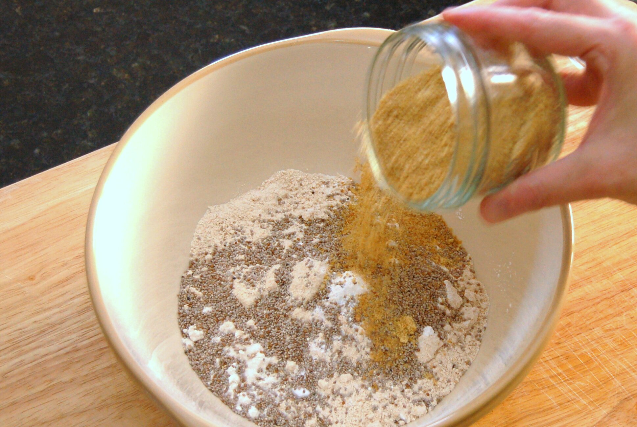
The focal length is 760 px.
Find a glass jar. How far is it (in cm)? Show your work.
Pixel: (478, 112)
Edge pixels: (367, 101), (564, 123)
Span in the image = sqrt((564 - 367)**2 + (123 - 101)**2) = 198 px
Physical span ~ 8.3 cm
Depth = focal length * physical span / span in the image = 760 * 8.3 / 198 = 31.9 cm
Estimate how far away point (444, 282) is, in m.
0.43
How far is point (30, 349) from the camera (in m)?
0.38
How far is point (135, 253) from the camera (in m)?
0.40
